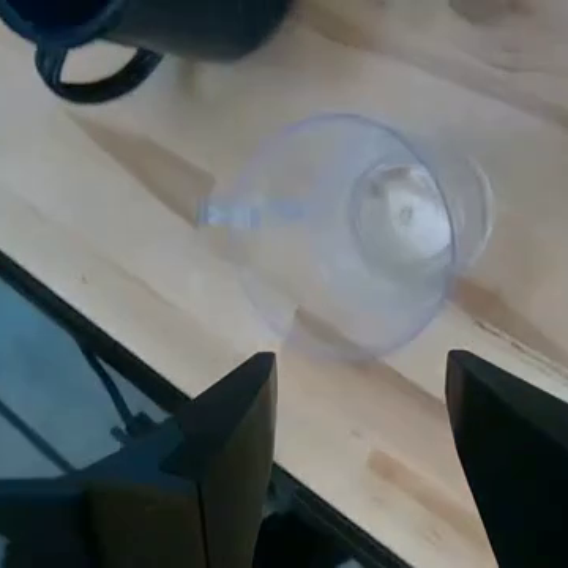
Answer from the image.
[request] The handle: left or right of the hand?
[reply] left
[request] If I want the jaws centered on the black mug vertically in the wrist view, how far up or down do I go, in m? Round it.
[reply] up by 0.08 m
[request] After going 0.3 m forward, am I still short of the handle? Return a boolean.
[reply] false
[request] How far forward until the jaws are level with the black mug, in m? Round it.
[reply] approximately 0.13 m
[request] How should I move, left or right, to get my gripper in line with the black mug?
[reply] left
